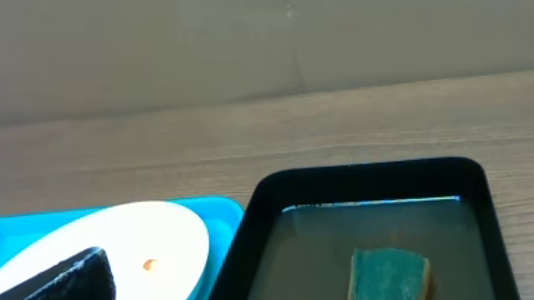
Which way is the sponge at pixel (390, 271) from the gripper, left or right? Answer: right
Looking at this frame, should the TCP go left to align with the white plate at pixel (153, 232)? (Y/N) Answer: Y
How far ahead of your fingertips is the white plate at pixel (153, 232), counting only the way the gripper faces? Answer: 24.6 cm
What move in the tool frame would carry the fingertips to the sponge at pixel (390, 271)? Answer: right 3.9 cm, then down 14.7 cm, then forward 15.0 cm
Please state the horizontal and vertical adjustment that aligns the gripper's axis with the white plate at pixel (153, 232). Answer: left 15.7 cm, then down 19.7 cm
